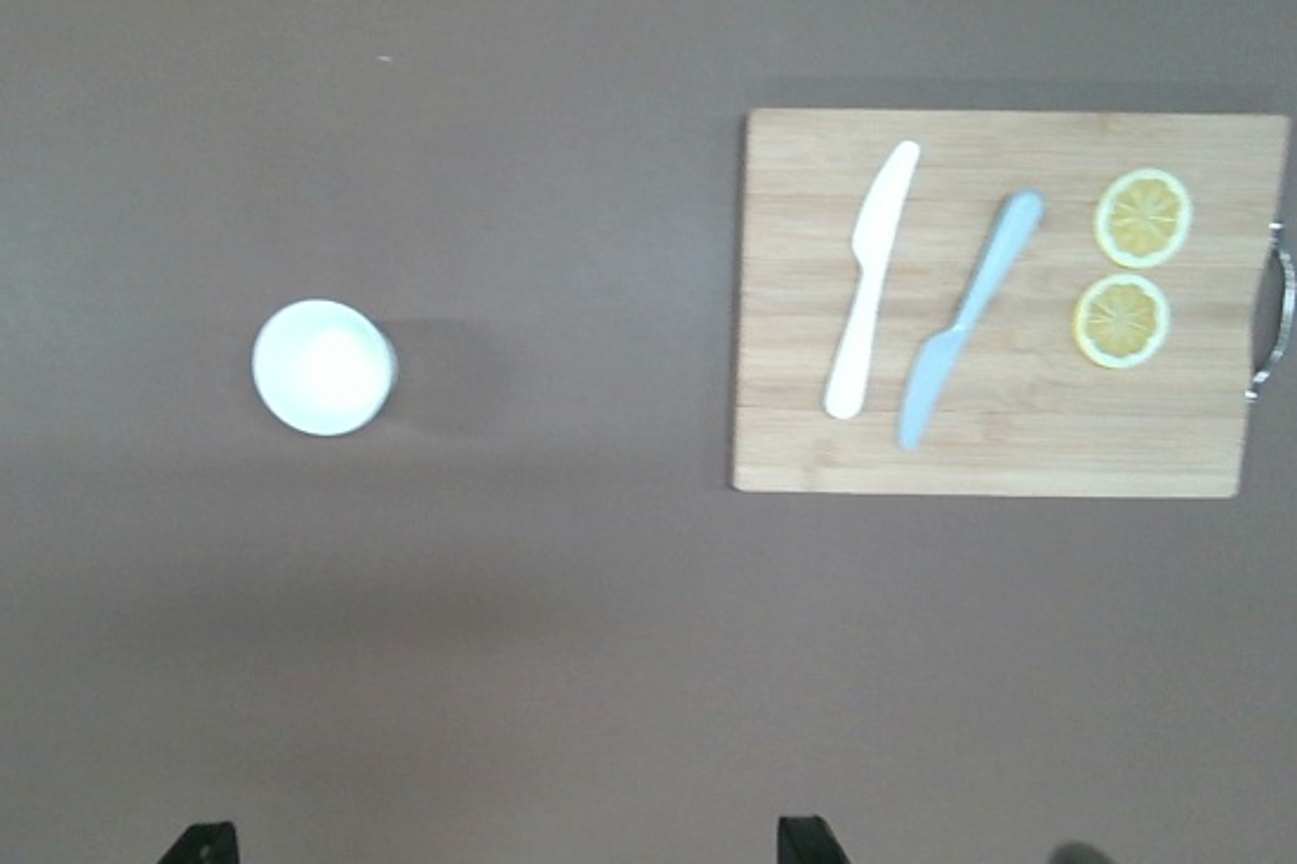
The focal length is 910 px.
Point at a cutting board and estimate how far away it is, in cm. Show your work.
Location: (1036, 420)
Edge pixels: (740, 299), (1253, 307)
Apparent size = sqrt((1253 - 740)^2 + (307 - 299)^2) = 513 px
Actual size: about 32.6 cm
Depth = focal length * actual size / apparent size = 910 * 32.6 / 513 = 57.8 cm
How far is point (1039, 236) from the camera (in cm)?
56.9
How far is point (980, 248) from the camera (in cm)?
57.1
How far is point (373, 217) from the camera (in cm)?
58.2
